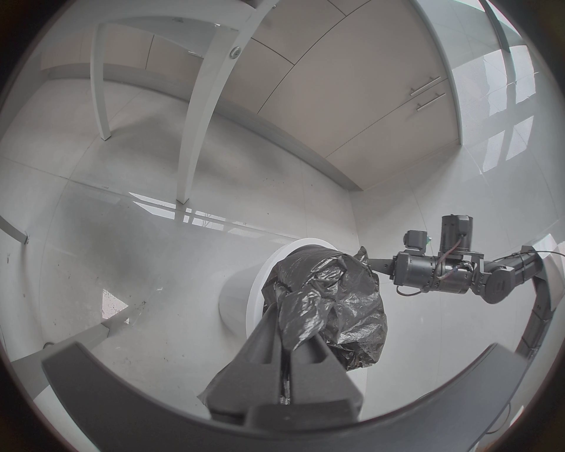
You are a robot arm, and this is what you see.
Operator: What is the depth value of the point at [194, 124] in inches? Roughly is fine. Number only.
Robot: 7
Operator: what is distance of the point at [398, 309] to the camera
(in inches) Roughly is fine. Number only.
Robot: 23
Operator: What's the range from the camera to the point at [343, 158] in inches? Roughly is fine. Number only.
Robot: 27
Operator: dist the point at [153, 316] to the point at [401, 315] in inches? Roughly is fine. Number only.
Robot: 38
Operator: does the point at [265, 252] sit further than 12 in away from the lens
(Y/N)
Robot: Y.
